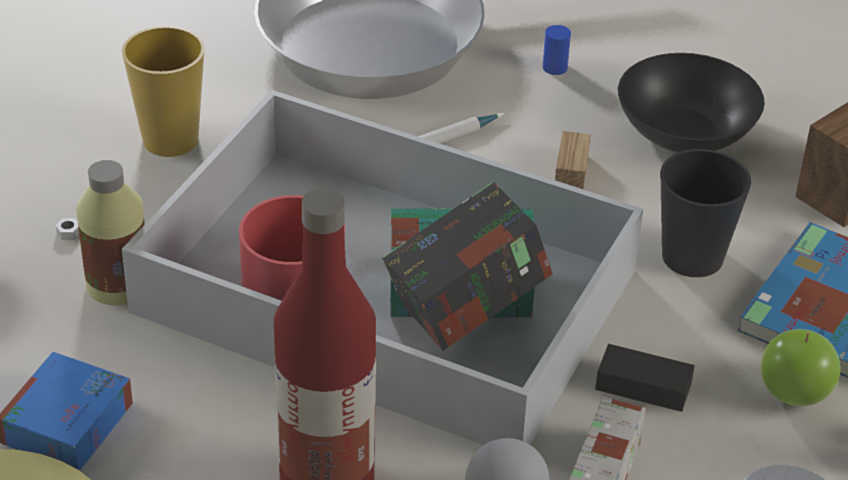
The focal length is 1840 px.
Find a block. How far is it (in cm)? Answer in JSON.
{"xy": [644, 377], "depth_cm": 155.6}
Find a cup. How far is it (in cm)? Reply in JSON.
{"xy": [166, 87], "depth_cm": 173.4}
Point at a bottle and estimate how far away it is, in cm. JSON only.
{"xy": [107, 230], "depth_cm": 158.2}
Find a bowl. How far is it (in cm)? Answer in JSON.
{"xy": [690, 101], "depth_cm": 187.9}
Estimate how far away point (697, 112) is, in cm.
187.0
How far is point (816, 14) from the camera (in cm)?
201.7
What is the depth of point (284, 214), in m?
1.63
